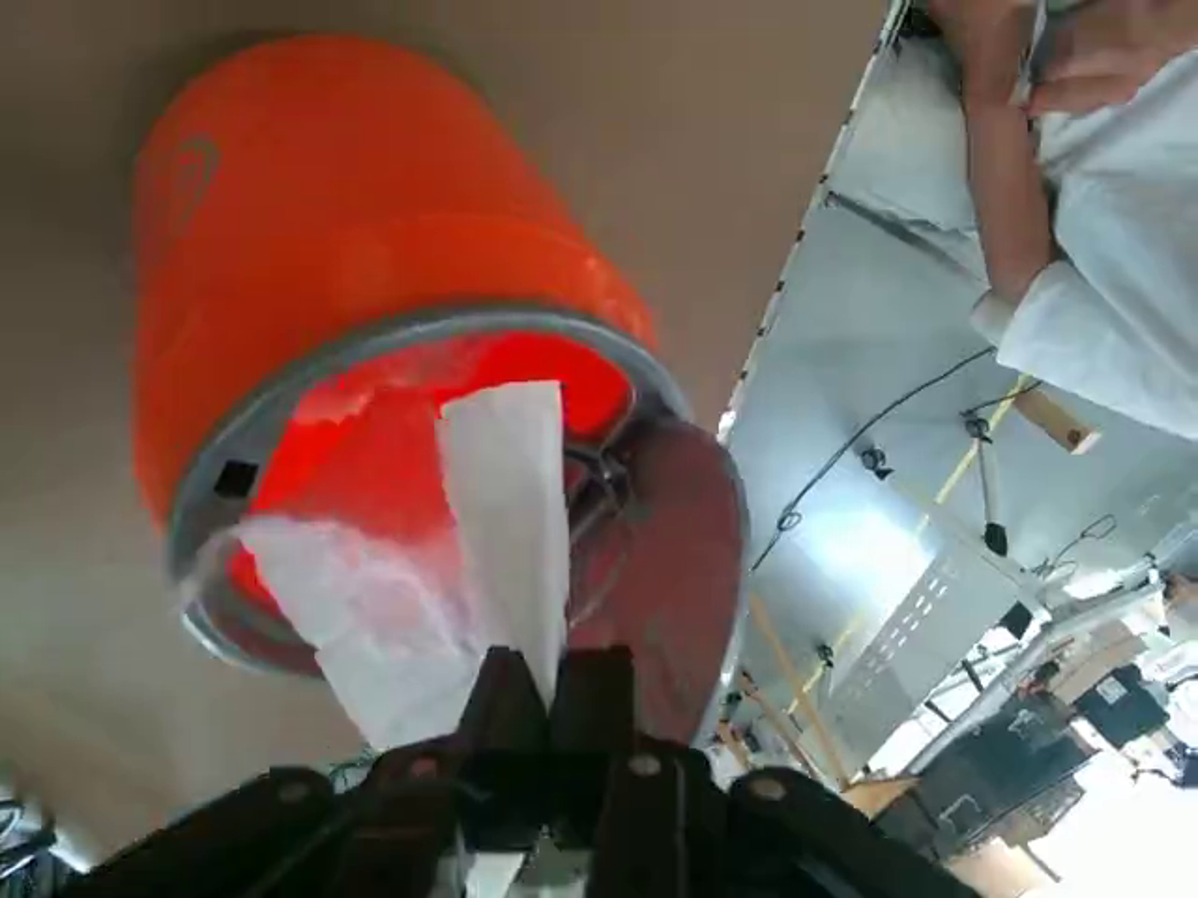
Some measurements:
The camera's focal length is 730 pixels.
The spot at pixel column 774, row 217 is 0 inches above the table.
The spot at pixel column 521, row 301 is 8 inches above the table.
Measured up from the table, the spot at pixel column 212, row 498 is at 8 inches.
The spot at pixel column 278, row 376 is 8 inches above the table.
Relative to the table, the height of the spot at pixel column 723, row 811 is 13 inches.
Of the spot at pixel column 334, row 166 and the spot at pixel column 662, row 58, the spot at pixel column 334, row 166 is higher.
